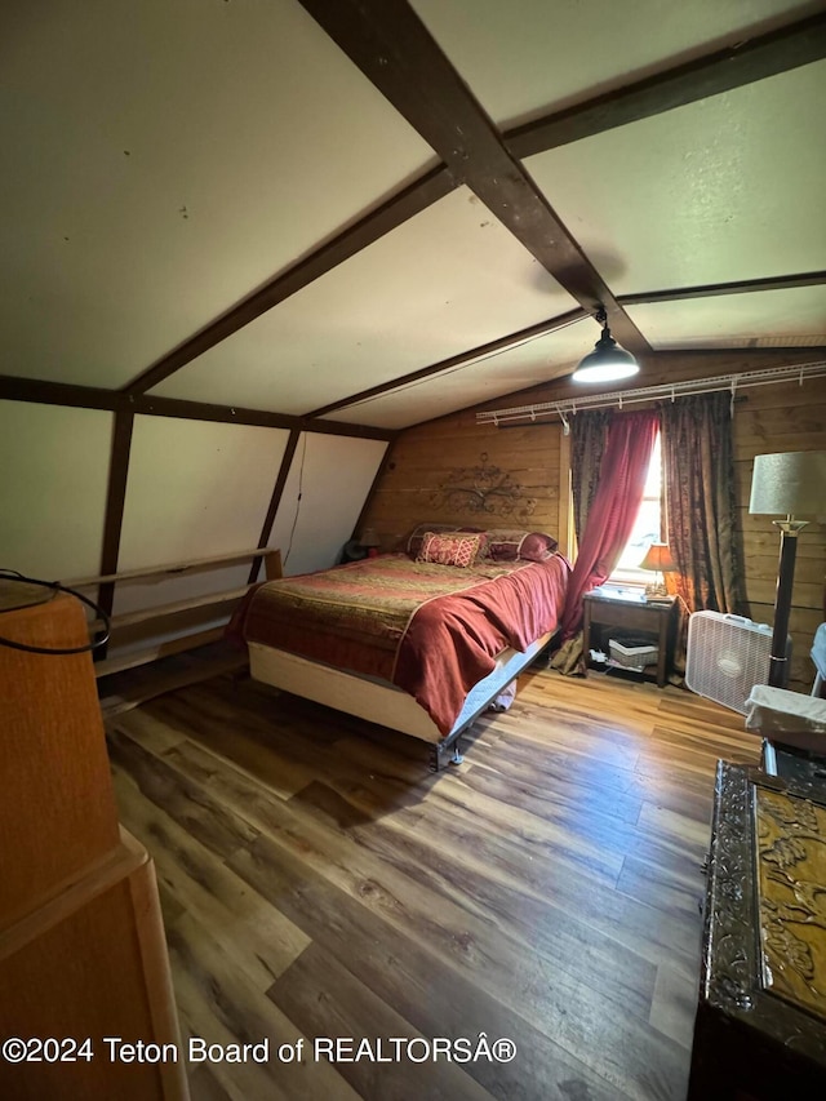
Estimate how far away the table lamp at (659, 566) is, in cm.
276.6
